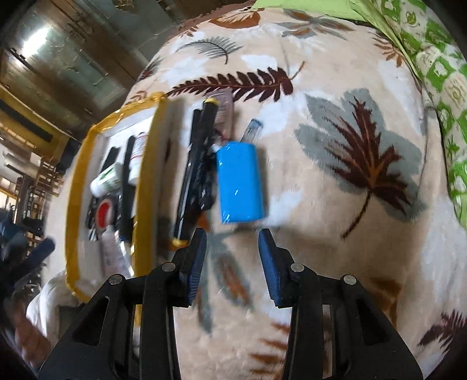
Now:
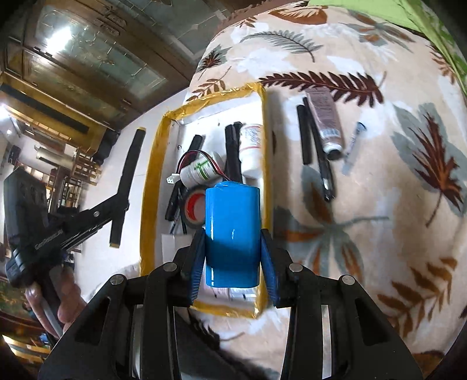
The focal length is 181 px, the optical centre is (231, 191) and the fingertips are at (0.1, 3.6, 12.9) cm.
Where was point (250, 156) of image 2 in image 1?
[135, 165]
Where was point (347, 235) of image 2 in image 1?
[227, 247]
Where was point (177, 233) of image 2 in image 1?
[93, 239]
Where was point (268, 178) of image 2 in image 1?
[149, 186]
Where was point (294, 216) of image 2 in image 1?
[175, 225]
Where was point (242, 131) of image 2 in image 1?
[136, 140]
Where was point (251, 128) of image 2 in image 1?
[142, 137]
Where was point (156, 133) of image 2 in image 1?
[83, 145]
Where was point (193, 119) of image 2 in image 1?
[115, 132]
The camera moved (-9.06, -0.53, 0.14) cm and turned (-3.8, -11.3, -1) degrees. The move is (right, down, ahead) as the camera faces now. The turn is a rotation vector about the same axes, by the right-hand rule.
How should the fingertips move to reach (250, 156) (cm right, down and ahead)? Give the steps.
Same point in image 1: (135, 165)
Lens distortion: too large to triangulate
Depth by eye ~ 19.6 cm
Right of the camera = (x - centre x) * depth / focal length = (250 - 231) * 19.6 / 181 = 2.1 cm
Down from the camera = (y - centre y) * depth / focal length = (156 - 191) * 19.6 / 181 = -3.8 cm
From the fingertips = (right, down, depth) - fingertips = (2.1, -3.8, 19.6) - (0.1, 3.6, 12.9) = (2.0, -7.4, 6.7) cm
Is that point where the fingertips would close? no
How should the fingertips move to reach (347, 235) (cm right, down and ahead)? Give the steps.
Same point in image 1: (227, 247)
Lens distortion: too large to triangulate
Depth by eye ~ 15.0 cm
Right of the camera ~ 11.5 cm
Down from the camera ~ 4.4 cm
From the fingertips = (right, down, depth) - fingertips = (11.5, 4.4, 15.0) - (0.1, 3.6, 12.9) = (11.4, 0.8, 2.1) cm
Is that point where the fingertips would close? no
